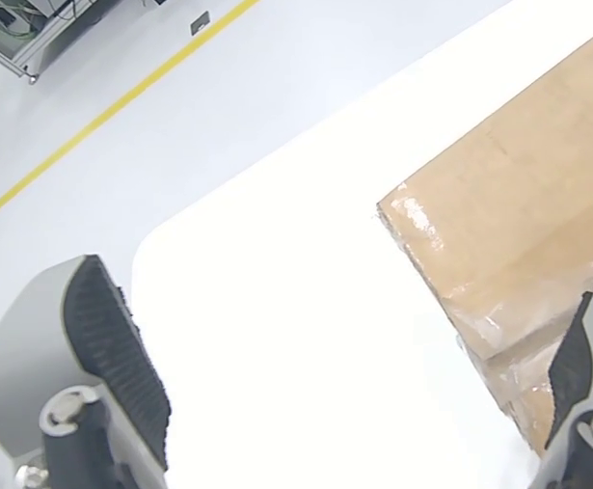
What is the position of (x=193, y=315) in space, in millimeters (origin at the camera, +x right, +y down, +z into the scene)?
(-123, 86, 561)

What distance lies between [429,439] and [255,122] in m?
1.538

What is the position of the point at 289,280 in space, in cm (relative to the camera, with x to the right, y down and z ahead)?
(-0.7, 3.9, 49.9)

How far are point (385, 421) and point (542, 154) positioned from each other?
249 millimetres

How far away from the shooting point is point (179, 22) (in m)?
2.472

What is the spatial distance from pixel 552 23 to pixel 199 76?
1.866m

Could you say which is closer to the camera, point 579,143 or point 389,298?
point 579,143

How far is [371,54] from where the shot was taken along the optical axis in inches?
61.04

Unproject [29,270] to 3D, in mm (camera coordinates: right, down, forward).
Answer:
(-1224, 121, 2204)

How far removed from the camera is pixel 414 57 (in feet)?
4.724

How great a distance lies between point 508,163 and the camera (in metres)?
0.237

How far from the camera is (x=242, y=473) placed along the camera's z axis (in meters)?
0.428

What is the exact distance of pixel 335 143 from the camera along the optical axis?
551 mm

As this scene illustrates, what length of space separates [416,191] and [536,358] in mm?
123

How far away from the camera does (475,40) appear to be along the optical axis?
1.636 feet

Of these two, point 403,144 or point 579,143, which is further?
point 403,144

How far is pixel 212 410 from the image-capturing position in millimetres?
481

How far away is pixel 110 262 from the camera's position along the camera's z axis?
1863 millimetres

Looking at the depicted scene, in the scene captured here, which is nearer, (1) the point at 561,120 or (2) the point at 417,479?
(1) the point at 561,120

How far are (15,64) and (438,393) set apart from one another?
3.700 meters

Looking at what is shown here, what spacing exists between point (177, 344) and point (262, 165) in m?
0.246

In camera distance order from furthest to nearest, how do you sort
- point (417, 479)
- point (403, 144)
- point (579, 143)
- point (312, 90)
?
point (312, 90) > point (403, 144) > point (417, 479) > point (579, 143)

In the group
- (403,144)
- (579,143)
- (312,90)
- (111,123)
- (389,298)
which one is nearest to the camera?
(579,143)
